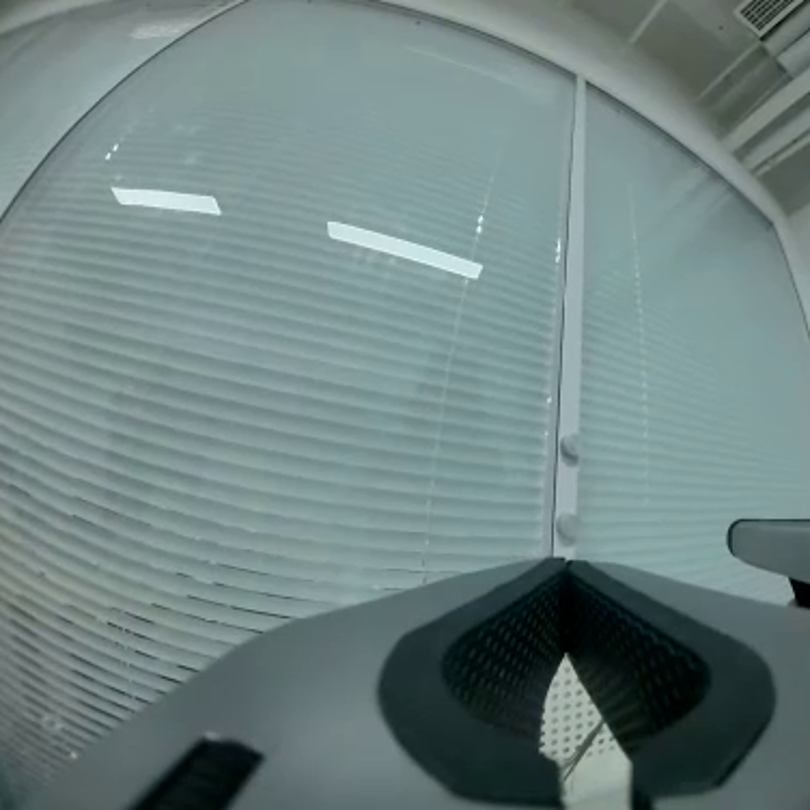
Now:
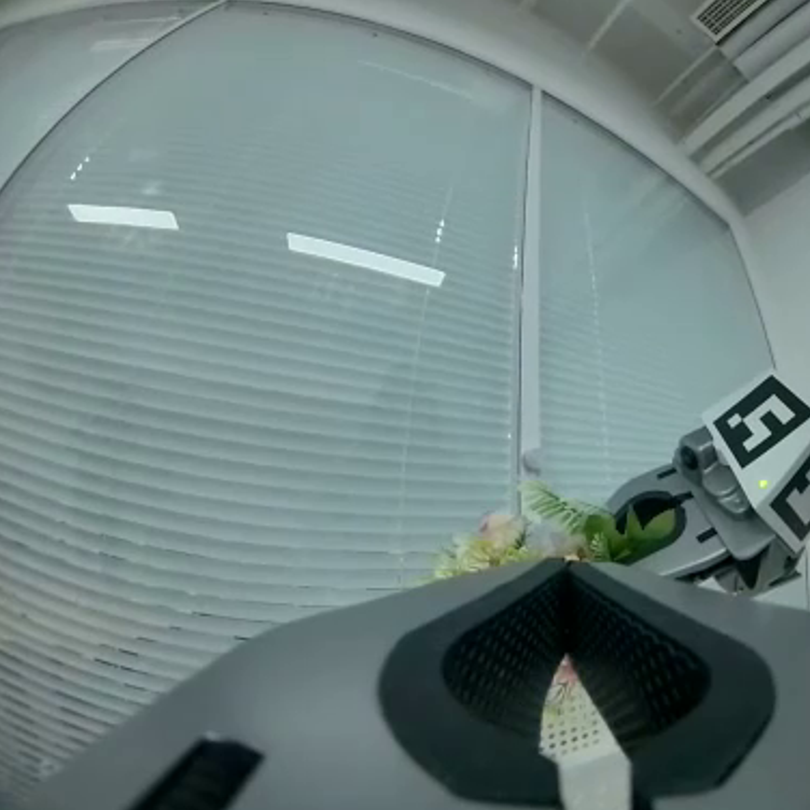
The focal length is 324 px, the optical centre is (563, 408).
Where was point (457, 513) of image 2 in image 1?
[490, 498]
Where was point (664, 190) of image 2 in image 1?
[708, 185]
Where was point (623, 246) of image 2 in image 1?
[666, 240]
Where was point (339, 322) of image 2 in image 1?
[377, 305]
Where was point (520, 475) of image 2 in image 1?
[557, 461]
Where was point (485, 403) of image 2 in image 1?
[524, 393]
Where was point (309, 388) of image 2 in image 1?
[344, 370]
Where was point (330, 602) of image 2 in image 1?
[353, 588]
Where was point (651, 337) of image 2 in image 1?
[694, 333]
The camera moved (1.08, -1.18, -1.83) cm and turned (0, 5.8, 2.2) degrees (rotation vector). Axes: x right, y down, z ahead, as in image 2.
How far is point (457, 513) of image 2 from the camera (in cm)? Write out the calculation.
Same point in image 1: (490, 498)
Lens distortion: small
With the camera's turn undone = (490, 498) rotated by (0, -5.8, -2.2) degrees = (458, 504)
Disparity in y = 504 - 513 = -9 px, too small to triangulate
Depth by eye ≈ 41.2 cm
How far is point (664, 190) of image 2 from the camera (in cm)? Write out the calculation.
Same point in image 1: (708, 185)
Lens distortion: too large to triangulate
Depth by eye ≈ 108.6 cm
